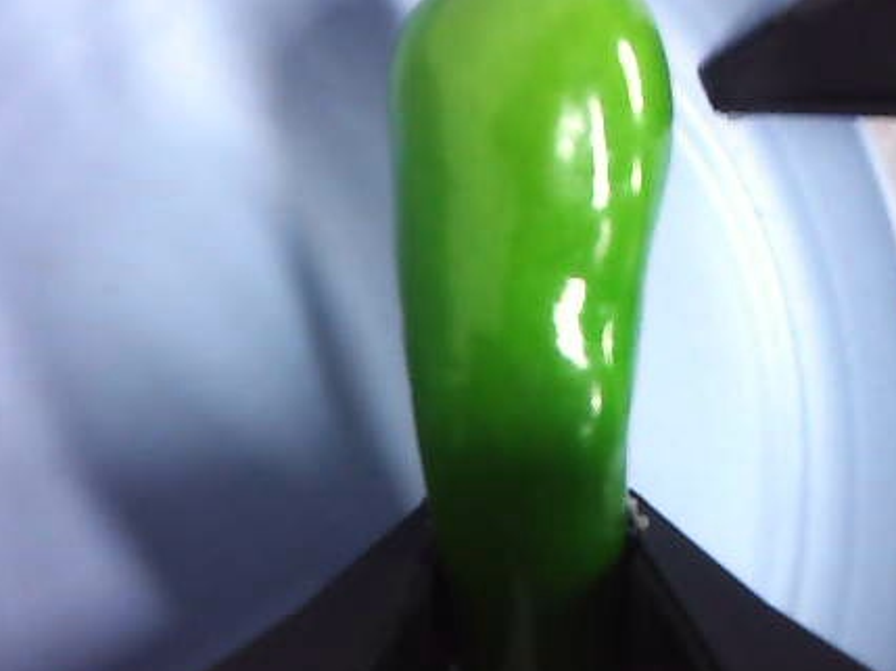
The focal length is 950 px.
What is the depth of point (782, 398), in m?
0.20
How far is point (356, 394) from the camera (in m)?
0.15
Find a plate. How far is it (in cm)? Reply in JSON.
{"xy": [105, 291], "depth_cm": 13.9}
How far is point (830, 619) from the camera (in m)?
0.19
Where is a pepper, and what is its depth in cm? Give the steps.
Position in the image: (531, 291)
Endpoints: (406, 330), (638, 330)
Size in the image = 638 − 406 = 232 px
True size ≈ 2.5 cm
Depth = focal length × true size ÷ size in the image = 950 × 2.5 ÷ 232 = 10.2 cm
